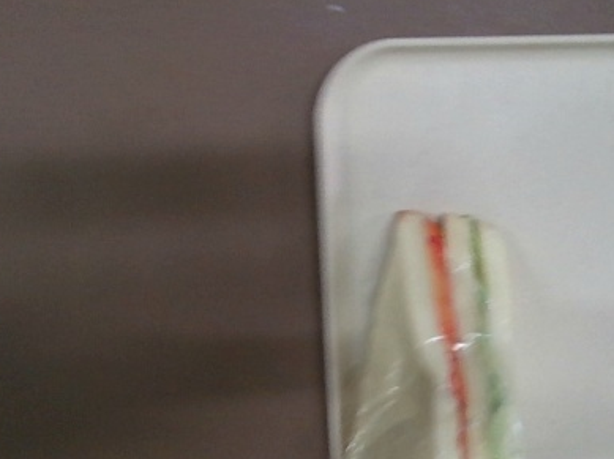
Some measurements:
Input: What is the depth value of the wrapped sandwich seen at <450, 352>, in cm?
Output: around 28.8 cm
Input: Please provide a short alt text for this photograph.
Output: A plastic-wrapped sandwich with red and green filling layers rests on a white tray.
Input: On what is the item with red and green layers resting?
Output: On a white tray
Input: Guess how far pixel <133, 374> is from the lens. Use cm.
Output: around 31.6 cm
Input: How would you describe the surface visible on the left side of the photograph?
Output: A plain, dark brownish surface
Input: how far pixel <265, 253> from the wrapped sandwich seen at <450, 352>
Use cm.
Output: around 10.1 cm
